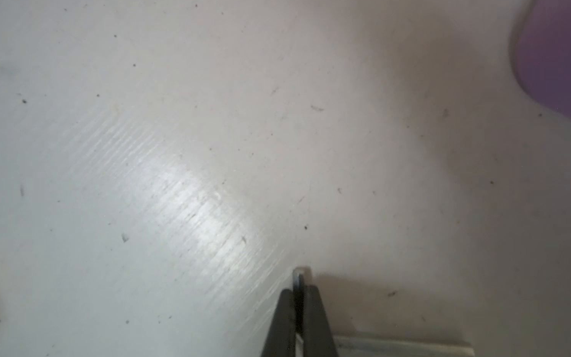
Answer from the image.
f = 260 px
- What's the z-distance of the spot at <185, 196> from the camera? Answer in centimetres. Answer in a sentence.
- The image puts the spot at <185, 196> at a depth of 10.7cm.
- What's the z-distance of the spot at <449, 229> from the camera? Answer in centimetres. Answer in a sentence.
- The image puts the spot at <449, 229> at a depth of 9.6cm.
- What's the z-distance of the spot at <427, 265> from the camera? Answer in centimetres. Answer in a sentence.
- The image puts the spot at <427, 265> at a depth of 9.8cm.
- What's the z-distance of the spot at <252, 21> from the camera? Answer in centimetres. Answer in a sentence.
- The image puts the spot at <252, 21> at a depth of 10.2cm.
- What's the z-distance of the spot at <430, 247> from the camera? Answer in centimetres. Answer in a sentence.
- The image puts the spot at <430, 247> at a depth of 9.7cm.
- What's the z-distance of the spot at <528, 137> from the camera? Answer in centimetres. Answer in a sentence.
- The image puts the spot at <528, 137> at a depth of 9.1cm.
